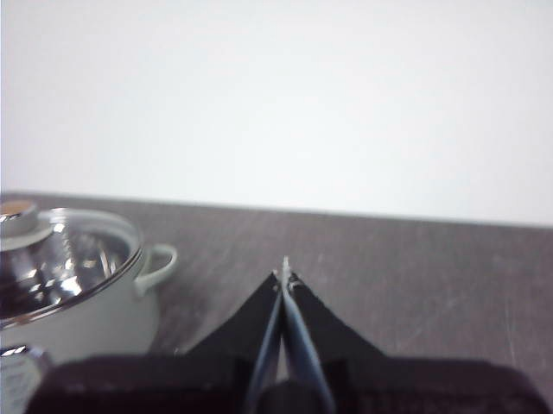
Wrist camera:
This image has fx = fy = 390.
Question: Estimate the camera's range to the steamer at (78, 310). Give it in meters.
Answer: 0.348

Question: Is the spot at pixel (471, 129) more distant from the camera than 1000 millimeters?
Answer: no

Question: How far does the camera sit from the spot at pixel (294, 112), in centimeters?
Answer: 78.0

